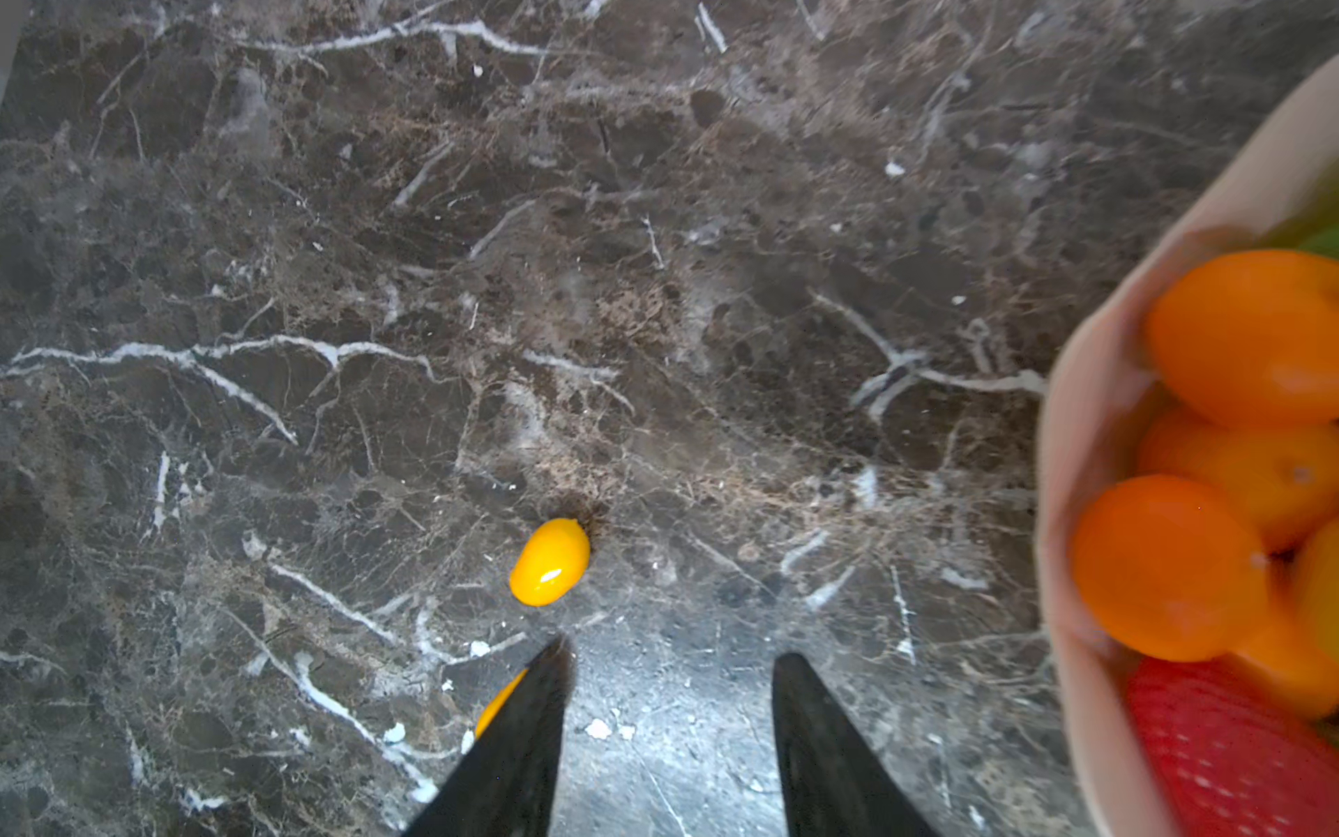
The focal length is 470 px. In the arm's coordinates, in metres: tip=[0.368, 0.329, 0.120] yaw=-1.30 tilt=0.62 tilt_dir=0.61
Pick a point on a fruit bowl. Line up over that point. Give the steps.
Fruit bowl: at (1095, 408)
Spot straight below the gripper: (722, 572)
Error right in the picture ≈ 0.110 m
Error up in the picture ≈ 0.055 m
Picture right, in the arm's axes = (cos(yaw), sin(yaw)) = (cos(-1.30), sin(-1.30)) = (0.267, -0.964)
Picture up, in the arm's axes = (-sin(yaw), cos(yaw)) = (0.964, 0.267)
Move = error right × picture right + error up × picture up = 0.110 × (0.267, -0.964) + 0.055 × (0.964, 0.267) = (0.082, -0.091) m
New position = tip + move = (0.368, 0.329) + (0.082, -0.091) = (0.450, 0.238) m
Distance to move = √(0.082² + (-0.091)²) = 0.122 m
Already lined up (within 0.02 m)? 0.122 ≥ 0.02, so no
